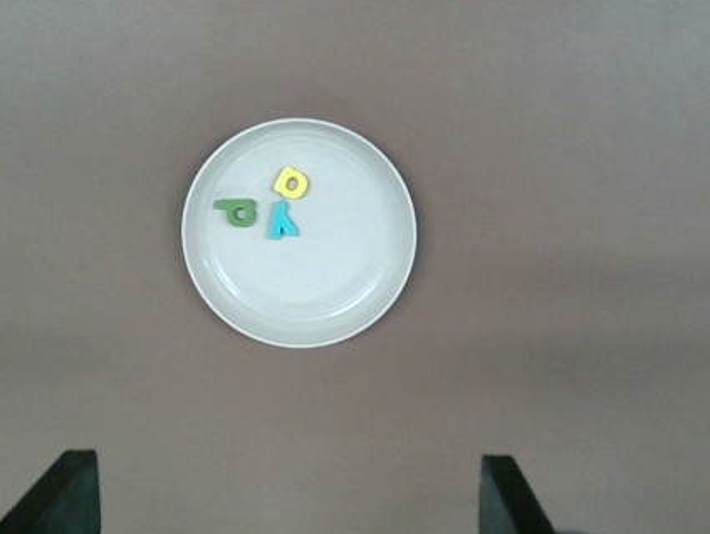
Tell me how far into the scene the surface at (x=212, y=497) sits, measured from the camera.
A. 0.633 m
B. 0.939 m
A.
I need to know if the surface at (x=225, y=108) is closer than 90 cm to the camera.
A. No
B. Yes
B.
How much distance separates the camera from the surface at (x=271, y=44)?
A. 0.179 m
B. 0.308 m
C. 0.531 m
C.
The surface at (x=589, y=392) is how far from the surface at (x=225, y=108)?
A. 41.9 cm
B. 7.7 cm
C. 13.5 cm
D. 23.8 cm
A.
